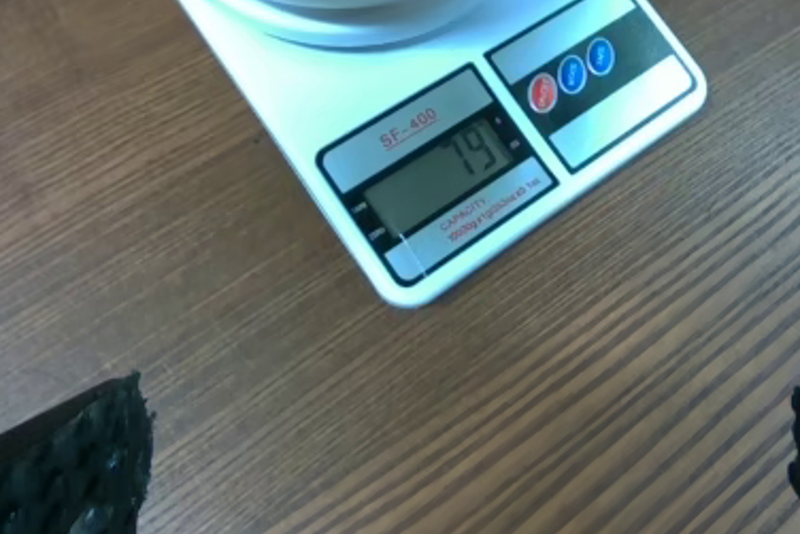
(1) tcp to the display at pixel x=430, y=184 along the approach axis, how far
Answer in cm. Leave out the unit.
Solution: 14.3
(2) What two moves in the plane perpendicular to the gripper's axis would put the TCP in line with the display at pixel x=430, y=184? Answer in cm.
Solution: left 1.9 and down 3.5
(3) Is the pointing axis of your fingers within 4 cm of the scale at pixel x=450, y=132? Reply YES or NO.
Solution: YES
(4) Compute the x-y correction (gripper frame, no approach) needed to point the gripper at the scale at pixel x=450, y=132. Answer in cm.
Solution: left 1.3 and down 2.1
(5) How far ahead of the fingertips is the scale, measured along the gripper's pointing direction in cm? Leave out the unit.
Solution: 15.7
